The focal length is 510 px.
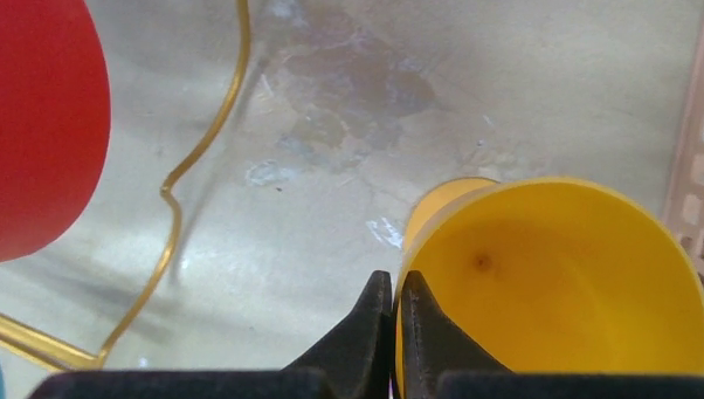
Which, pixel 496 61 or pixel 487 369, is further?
pixel 496 61

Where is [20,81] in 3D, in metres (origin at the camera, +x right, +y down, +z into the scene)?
(-0.058, -0.020, 0.095)

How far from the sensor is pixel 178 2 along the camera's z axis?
0.944 ft

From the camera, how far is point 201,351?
0.33 meters

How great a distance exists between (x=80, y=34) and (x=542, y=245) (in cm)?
13.6

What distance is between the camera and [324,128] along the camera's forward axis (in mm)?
288

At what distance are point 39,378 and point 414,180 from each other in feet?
0.92

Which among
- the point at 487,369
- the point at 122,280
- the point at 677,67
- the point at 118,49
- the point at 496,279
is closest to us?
the point at 487,369

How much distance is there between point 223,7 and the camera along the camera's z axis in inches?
11.19

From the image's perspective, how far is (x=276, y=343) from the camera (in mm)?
318

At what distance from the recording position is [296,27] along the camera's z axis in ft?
0.92

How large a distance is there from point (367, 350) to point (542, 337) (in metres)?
0.10

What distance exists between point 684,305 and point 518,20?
0.18m

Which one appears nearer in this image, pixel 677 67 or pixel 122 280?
pixel 677 67

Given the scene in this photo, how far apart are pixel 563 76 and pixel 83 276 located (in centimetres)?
30.7

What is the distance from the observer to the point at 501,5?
0.858 feet

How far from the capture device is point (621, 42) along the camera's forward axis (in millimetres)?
255

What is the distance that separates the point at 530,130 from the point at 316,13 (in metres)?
0.13

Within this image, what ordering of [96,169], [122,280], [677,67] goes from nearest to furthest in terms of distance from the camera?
[96,169], [677,67], [122,280]

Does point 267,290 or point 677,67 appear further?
point 267,290

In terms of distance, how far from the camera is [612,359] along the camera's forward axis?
0.14m

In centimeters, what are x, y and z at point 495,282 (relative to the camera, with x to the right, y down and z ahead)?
(5.0, 2.9, 17.2)

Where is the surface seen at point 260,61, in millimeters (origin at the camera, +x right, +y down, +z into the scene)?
(-49, -75, 287)
